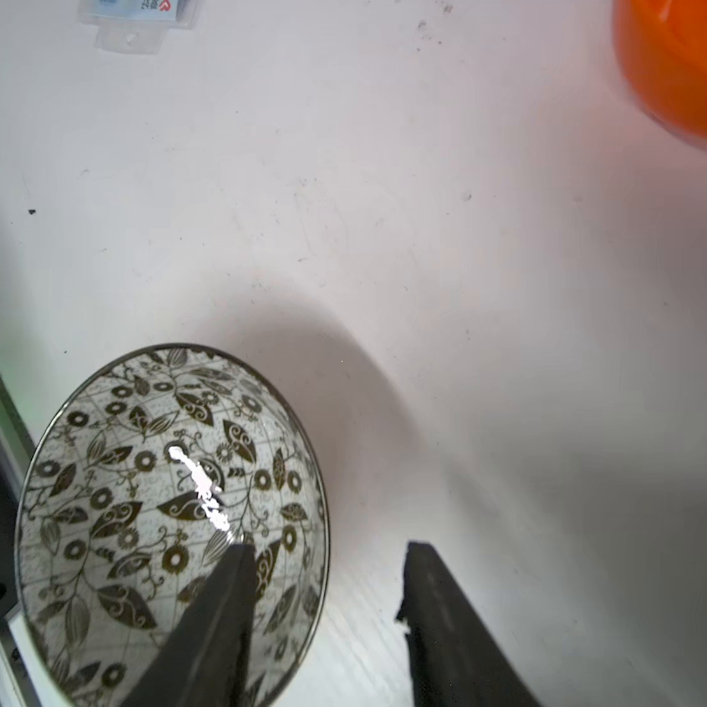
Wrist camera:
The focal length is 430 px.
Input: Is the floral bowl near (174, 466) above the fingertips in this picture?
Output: Yep
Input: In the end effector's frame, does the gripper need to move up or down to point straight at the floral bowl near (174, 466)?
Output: Down
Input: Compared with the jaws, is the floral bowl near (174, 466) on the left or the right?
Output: Left
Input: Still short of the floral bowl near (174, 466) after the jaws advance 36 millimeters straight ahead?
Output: Yep
